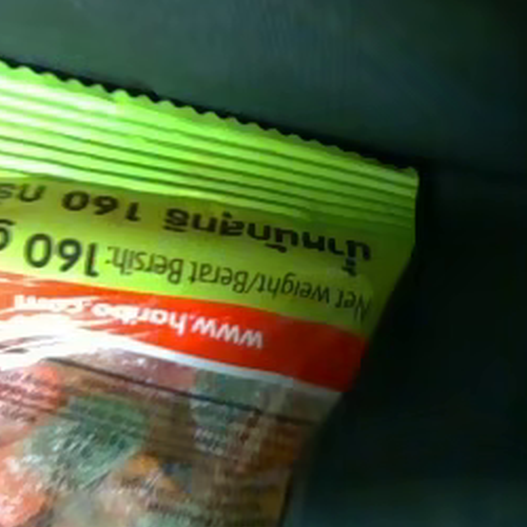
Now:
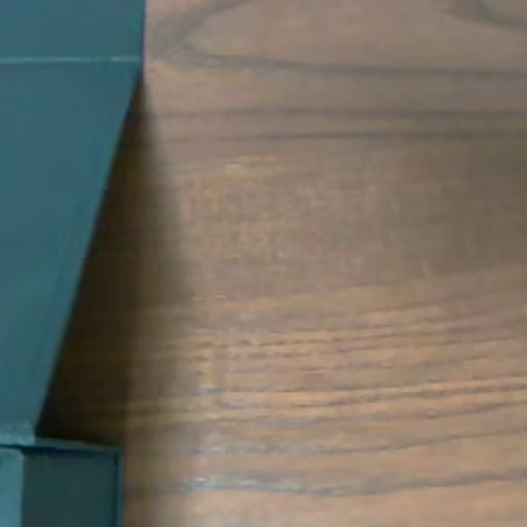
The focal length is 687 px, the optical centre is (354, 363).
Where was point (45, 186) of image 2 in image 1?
out of view
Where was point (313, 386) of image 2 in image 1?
out of view
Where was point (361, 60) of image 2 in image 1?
out of view
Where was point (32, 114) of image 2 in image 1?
out of view
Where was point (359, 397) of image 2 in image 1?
out of view
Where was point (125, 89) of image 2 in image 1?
out of view
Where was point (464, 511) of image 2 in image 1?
out of view
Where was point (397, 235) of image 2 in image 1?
out of view
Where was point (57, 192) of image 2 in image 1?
out of view
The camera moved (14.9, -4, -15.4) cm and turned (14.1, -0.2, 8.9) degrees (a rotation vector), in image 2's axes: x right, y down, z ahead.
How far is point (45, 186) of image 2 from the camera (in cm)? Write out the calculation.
Same point in image 1: out of view, so can't triangulate
Depth ≈ 25.1 cm
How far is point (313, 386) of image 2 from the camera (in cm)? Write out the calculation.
Same point in image 1: out of view, so can't triangulate
Depth ≈ 27.8 cm
